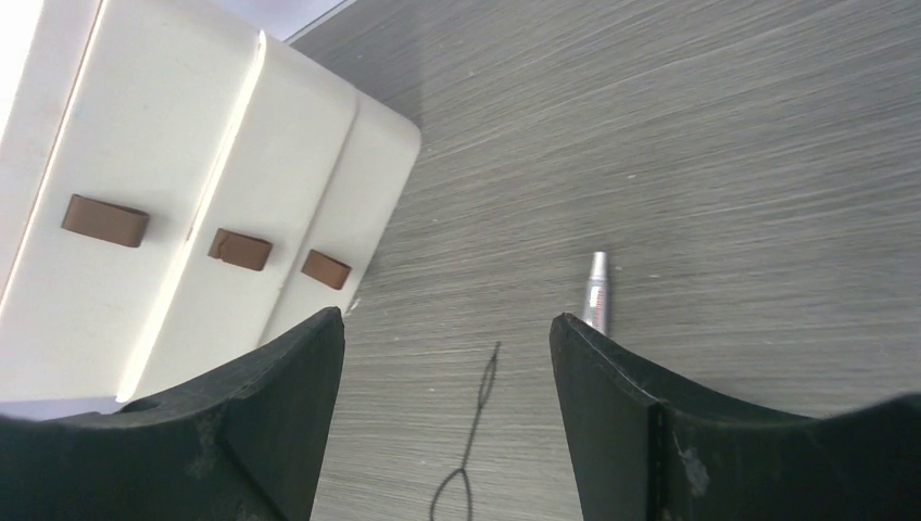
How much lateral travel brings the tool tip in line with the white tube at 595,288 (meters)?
Probably 0.09 meters right.
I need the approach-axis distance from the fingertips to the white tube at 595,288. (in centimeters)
9 centimeters in the pointing direction.
